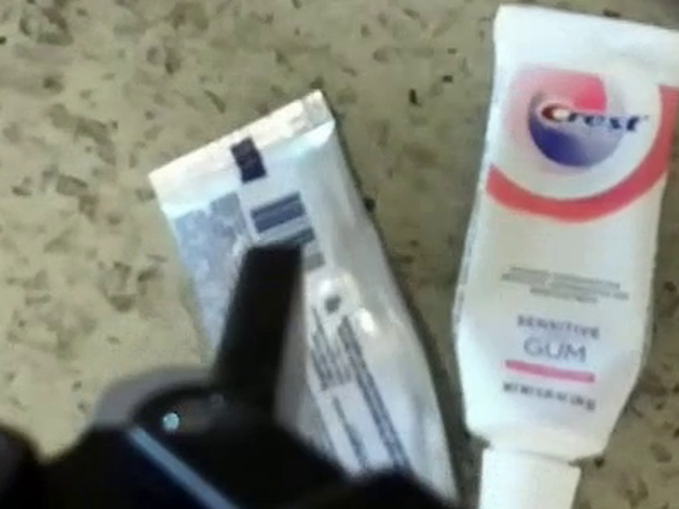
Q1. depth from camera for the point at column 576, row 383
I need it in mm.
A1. Looks like 221 millimeters.

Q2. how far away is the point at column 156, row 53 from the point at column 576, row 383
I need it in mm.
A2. My estimate is 102 millimeters.

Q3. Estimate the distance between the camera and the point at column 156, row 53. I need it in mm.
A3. The point at column 156, row 53 sits about 247 millimeters away.

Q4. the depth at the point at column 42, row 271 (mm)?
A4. 248 millimeters from the camera.

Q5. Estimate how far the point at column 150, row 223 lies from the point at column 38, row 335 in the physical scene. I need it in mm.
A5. Close to 30 millimeters.

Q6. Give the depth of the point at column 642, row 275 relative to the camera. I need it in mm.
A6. I'd estimate 227 millimeters.

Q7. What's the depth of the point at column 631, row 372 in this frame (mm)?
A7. 223 millimeters, roughly.

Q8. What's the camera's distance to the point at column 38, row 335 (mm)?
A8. Looks like 248 millimeters.

